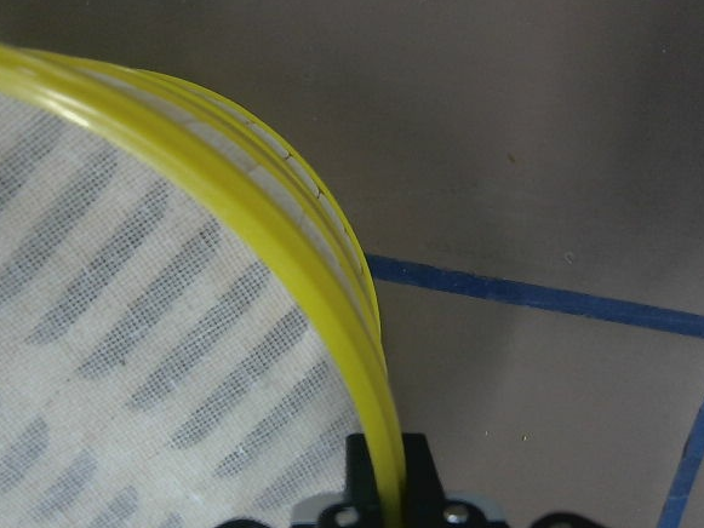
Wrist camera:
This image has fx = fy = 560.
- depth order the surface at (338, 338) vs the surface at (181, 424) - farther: The surface at (181, 424).
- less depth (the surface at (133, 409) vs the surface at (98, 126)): The surface at (98, 126).
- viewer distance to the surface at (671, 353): 25.3 centimeters.
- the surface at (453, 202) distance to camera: 23.6 centimeters.
